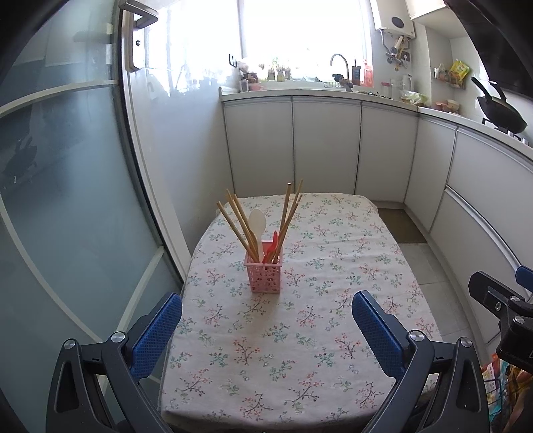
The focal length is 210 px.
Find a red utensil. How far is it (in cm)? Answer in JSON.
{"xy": [272, 247], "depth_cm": 43.5}
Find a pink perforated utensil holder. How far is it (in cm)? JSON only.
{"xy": [265, 277], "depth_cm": 43.1}
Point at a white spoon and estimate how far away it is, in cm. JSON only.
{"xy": [256, 220], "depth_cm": 41.5}
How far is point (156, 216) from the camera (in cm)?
38.1
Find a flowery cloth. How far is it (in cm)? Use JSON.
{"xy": [287, 360], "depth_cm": 33.5}
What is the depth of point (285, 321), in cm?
40.6
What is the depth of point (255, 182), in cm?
130.8
